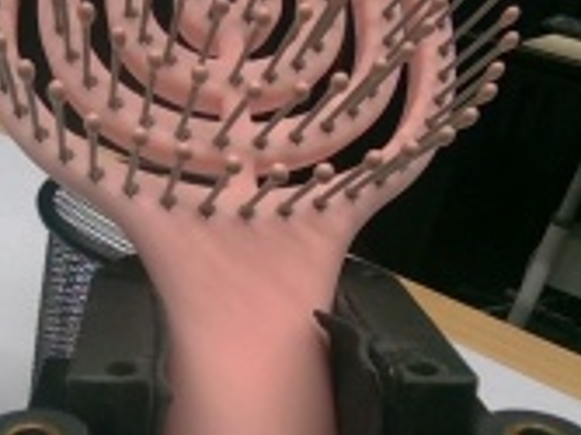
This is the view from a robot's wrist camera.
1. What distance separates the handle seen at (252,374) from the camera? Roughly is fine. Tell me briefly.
Depth: 0.1 metres.
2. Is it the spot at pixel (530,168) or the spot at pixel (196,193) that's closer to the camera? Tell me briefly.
The spot at pixel (196,193).
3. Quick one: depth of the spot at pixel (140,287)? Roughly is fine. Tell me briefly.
I'd say 0.1 metres.
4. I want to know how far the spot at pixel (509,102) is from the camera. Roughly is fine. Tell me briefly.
I'd estimate 1.7 metres.
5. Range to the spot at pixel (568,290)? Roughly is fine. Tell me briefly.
Close to 1.7 metres.
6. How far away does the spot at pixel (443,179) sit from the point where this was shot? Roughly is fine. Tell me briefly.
I'd estimate 1.7 metres.
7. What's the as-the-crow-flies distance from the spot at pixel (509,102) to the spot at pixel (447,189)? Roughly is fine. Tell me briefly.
Just about 0.2 metres.
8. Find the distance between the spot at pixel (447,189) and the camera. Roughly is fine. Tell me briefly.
Close to 1.8 metres.
